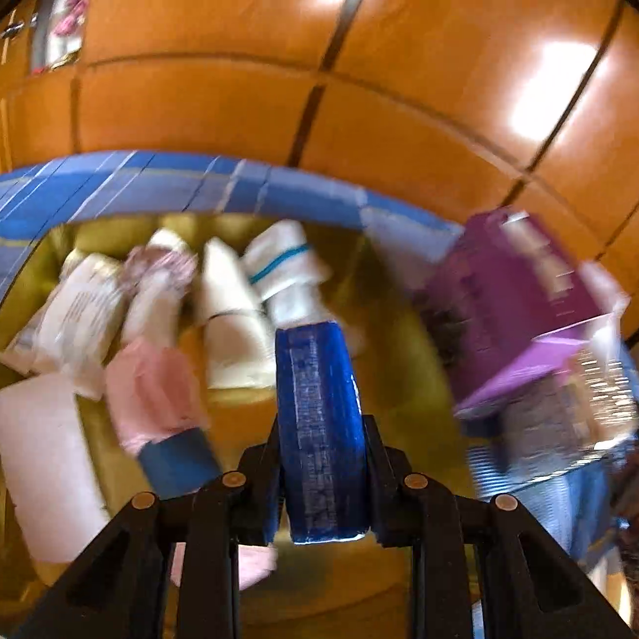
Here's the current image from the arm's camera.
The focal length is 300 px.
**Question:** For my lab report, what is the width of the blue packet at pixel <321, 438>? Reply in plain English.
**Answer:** The physical width of the blue packet at pixel <321, 438> comes out to 2.7 cm.

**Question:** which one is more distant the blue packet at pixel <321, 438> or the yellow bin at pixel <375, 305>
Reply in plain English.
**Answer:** When the blue packet at pixel <321, 438> and the yellow bin at pixel <375, 305> are compared by camera distance, the farther is the yellow bin.

